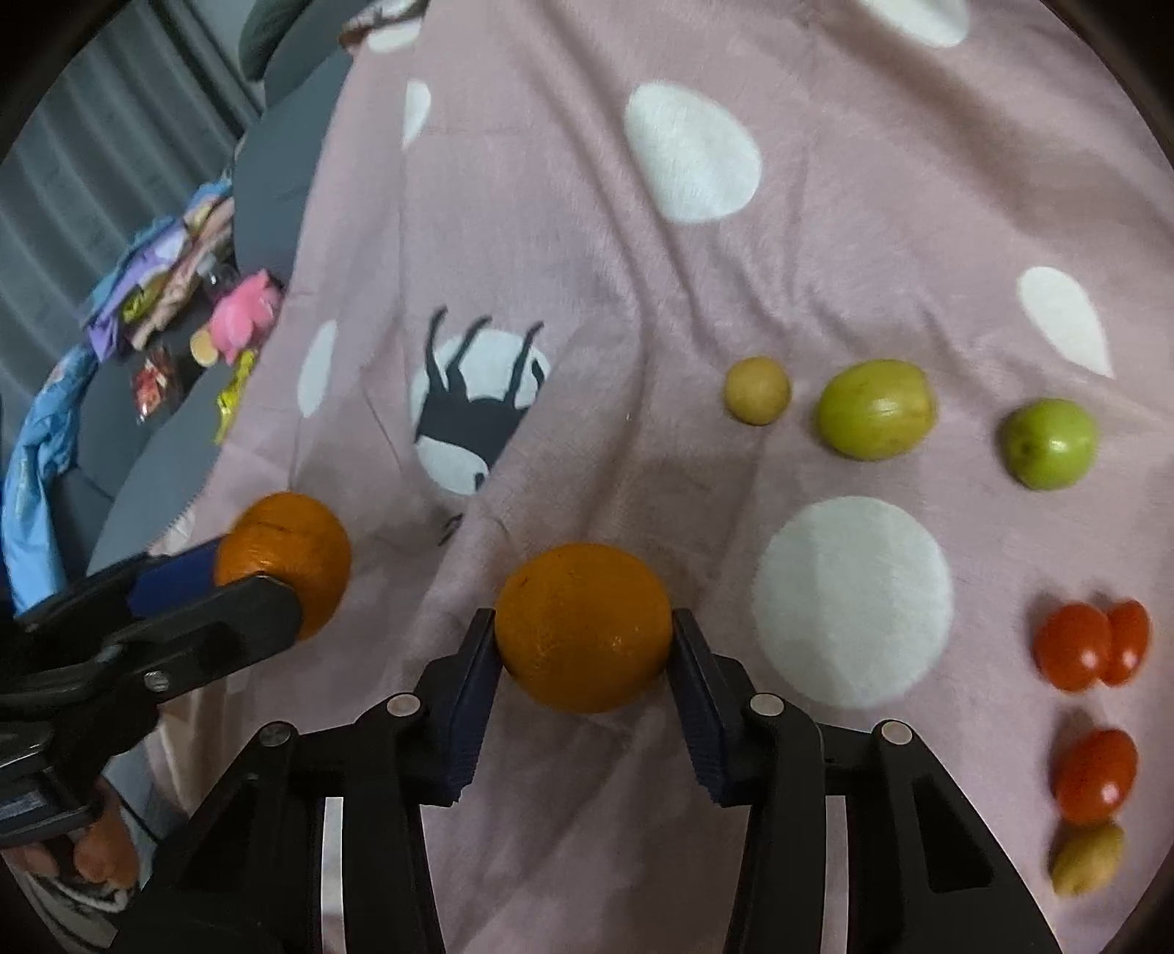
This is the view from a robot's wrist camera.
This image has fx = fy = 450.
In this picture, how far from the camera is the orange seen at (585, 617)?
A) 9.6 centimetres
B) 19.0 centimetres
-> A) 9.6 centimetres
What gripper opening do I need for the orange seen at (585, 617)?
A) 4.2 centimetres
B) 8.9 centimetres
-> A) 4.2 centimetres
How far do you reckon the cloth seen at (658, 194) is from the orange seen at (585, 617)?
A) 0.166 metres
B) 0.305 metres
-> A) 0.166 metres
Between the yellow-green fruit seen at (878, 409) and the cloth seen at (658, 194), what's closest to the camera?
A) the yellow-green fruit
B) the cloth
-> A) the yellow-green fruit
